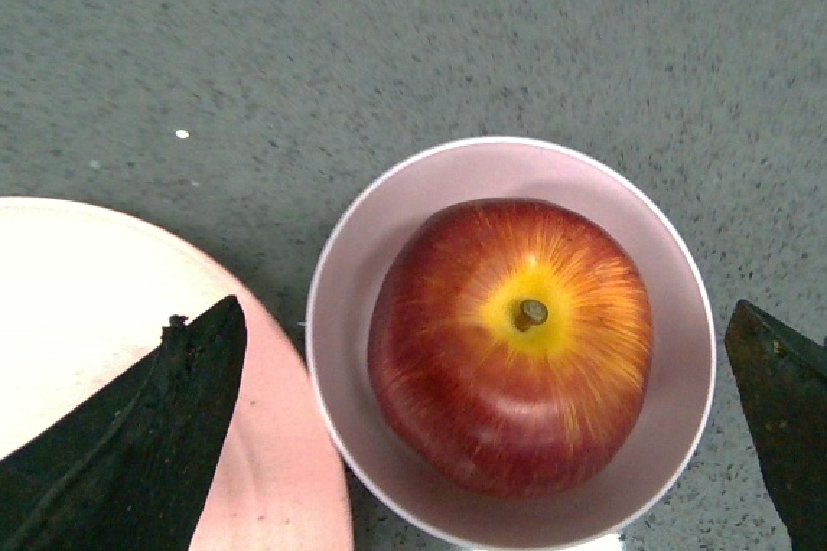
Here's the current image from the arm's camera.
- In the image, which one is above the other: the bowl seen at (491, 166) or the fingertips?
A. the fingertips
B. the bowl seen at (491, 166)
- B
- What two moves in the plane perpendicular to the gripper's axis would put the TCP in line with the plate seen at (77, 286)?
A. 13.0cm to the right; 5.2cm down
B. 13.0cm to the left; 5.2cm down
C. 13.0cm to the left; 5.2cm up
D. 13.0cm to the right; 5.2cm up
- B
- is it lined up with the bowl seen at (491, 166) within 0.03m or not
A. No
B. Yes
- B
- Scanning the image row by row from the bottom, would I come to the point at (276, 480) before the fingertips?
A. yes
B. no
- A
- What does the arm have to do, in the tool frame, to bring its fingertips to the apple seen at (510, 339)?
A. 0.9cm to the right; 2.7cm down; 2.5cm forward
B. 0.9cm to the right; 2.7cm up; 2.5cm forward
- A
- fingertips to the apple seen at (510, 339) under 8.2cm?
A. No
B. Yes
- B
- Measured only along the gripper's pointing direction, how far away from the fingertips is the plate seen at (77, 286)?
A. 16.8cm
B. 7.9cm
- B
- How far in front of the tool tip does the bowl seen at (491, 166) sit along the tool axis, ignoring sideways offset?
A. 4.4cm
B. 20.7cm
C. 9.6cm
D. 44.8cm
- C
